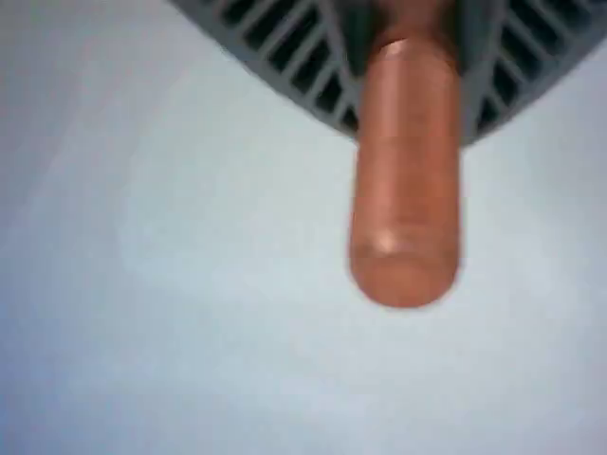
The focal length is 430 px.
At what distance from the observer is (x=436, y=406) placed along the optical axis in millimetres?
255

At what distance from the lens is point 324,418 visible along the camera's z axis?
0.781ft

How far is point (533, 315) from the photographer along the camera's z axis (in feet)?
0.759

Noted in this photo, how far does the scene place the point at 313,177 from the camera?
0.166m

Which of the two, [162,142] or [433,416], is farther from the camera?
[433,416]

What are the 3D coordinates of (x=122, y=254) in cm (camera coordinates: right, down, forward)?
(-6.5, 1.2, 16.5)

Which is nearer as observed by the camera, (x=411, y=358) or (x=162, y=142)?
(x=162, y=142)

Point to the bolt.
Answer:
(407, 181)

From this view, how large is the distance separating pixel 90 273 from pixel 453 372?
19.5cm

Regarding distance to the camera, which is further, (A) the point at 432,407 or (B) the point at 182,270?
(A) the point at 432,407

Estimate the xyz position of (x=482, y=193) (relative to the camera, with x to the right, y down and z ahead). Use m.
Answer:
(0.081, -0.012, 0.186)

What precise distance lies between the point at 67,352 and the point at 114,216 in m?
0.069

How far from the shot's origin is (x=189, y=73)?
0.456 ft

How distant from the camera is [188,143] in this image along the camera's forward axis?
15.0cm

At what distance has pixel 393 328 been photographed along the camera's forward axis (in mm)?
215

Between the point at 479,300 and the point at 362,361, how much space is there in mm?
66

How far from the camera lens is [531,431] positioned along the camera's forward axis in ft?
0.957

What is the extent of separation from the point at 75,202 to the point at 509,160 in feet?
0.559
